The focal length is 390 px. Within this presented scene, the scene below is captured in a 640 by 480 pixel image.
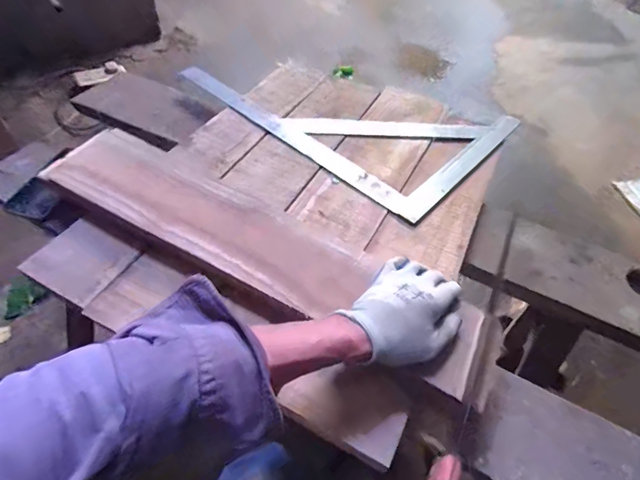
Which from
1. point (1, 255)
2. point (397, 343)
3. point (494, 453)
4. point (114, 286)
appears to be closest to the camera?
point (397, 343)

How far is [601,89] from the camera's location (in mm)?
1726

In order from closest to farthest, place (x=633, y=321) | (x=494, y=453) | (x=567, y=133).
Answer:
(x=494, y=453)
(x=633, y=321)
(x=567, y=133)

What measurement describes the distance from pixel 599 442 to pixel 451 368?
216 millimetres

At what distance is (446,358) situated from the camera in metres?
0.43

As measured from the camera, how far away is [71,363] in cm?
26.0

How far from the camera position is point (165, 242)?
0.52 meters

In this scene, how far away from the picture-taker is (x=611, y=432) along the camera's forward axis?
1.547 feet

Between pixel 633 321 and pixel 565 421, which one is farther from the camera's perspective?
pixel 633 321

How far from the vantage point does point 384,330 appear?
1.309 ft

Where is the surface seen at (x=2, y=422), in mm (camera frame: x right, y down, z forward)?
(-176, 101, 219)

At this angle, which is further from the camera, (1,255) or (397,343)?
(1,255)

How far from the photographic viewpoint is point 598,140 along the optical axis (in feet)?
5.75

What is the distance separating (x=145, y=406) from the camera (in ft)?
0.85

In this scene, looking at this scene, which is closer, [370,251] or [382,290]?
[382,290]

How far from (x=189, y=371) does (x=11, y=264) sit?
108.1 centimetres

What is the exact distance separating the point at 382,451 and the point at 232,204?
361 millimetres

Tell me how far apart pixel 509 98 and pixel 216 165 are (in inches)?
67.44

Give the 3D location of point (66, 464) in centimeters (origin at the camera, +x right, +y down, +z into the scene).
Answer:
(-14.5, 12.9, 22.6)

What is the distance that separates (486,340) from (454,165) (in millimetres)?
362

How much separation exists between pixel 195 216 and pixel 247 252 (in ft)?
0.32

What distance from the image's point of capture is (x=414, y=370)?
434 mm

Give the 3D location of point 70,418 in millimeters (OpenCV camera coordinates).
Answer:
(-151, 108, 238)
